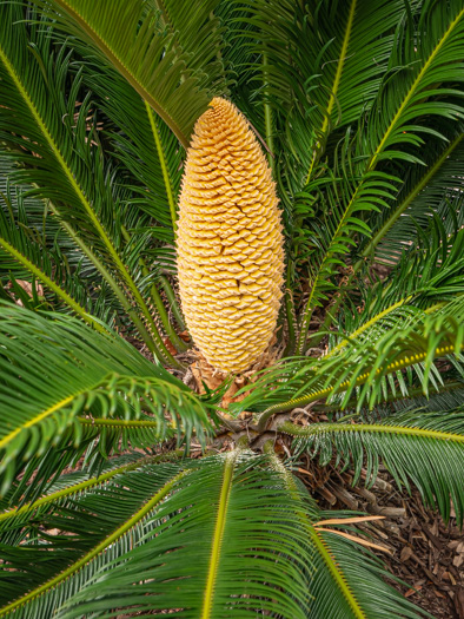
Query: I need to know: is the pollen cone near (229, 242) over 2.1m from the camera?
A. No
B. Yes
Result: A
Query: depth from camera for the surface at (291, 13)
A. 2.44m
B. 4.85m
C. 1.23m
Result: C
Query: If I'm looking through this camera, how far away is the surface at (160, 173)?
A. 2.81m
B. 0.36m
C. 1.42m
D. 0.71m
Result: C
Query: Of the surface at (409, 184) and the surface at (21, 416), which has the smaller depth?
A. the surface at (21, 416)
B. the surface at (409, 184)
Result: A
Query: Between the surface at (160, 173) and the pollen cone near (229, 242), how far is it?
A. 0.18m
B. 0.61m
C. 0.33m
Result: C
